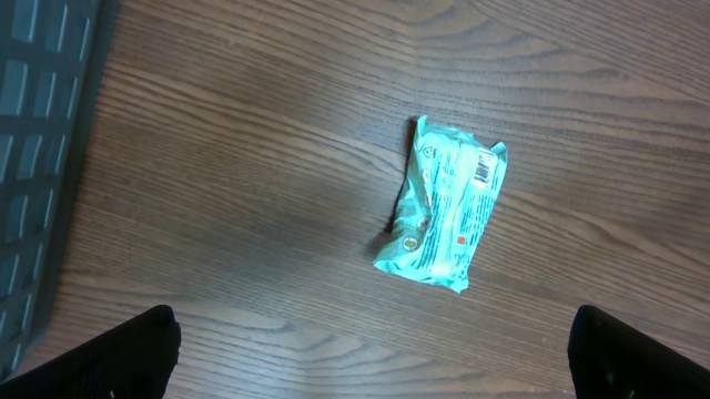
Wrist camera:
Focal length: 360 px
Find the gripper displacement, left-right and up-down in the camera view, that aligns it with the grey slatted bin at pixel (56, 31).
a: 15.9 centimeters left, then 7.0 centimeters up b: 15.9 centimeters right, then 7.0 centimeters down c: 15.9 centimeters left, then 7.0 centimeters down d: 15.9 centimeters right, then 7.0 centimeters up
a
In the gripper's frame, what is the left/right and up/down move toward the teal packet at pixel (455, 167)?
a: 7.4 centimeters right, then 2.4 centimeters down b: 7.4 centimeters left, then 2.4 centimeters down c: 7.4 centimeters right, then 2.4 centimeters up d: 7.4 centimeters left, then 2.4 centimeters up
a
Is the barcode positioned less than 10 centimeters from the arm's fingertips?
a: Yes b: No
b
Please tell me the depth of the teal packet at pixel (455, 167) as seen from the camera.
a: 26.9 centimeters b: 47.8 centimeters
a
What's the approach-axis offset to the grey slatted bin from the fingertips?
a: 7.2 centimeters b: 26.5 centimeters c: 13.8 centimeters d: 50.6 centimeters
c
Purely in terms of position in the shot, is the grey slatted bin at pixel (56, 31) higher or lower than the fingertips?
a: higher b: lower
a
